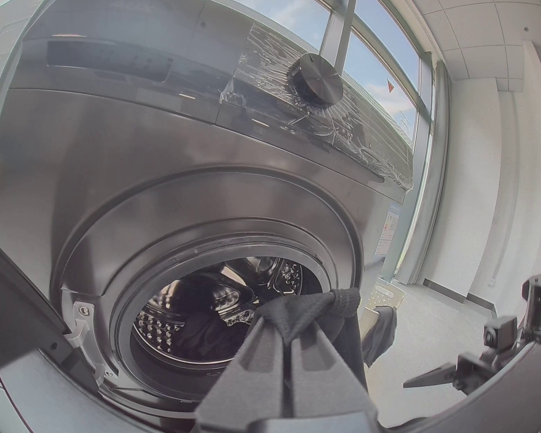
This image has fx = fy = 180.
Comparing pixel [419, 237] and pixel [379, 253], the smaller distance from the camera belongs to pixel [379, 253].
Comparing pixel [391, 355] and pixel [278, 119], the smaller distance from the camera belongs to pixel [278, 119].
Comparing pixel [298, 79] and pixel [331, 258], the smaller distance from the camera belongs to pixel [298, 79].
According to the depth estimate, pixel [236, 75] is 4.5 in from the camera.
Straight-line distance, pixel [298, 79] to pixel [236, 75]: 2.3 in.
